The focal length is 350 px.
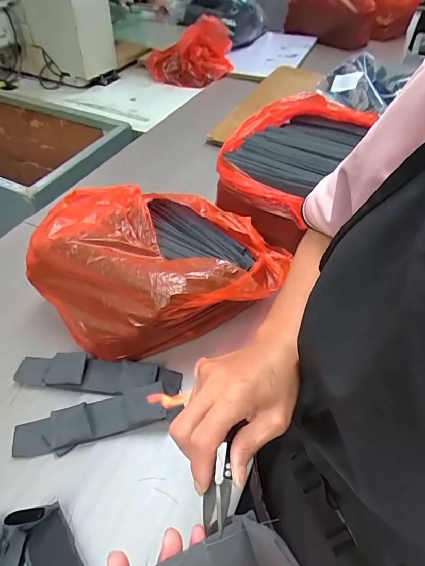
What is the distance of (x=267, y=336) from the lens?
0.302m

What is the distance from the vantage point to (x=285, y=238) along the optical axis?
58.9 cm

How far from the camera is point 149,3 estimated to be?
128.1 cm

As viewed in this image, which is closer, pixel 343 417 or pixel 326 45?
pixel 343 417

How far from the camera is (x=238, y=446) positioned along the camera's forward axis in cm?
25.2

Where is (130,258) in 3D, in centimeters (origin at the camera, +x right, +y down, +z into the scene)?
(-10.9, -3.2, 46.8)

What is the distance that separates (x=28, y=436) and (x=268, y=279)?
391 mm

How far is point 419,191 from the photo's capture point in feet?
0.617

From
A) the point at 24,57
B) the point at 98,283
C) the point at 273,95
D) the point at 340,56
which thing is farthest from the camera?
the point at 24,57

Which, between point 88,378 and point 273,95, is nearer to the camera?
point 88,378

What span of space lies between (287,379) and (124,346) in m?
0.275

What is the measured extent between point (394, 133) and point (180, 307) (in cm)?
29.4

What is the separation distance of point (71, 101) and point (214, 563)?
4.648 ft

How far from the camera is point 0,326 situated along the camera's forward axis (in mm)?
572

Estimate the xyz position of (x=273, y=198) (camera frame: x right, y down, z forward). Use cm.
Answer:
(9.1, -12.7, 53.0)

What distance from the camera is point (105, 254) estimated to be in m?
0.468

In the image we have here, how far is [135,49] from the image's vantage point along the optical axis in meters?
1.257

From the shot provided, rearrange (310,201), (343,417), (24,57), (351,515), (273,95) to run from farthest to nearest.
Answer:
(24,57) > (273,95) > (310,201) > (351,515) > (343,417)

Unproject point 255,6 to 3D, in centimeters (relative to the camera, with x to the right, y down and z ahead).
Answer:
(16.1, -103.1, 132.3)

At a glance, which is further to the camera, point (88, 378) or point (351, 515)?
point (88, 378)

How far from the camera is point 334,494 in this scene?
292 millimetres

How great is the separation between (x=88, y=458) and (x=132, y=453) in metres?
0.054

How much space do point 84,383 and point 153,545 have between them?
0.703 ft
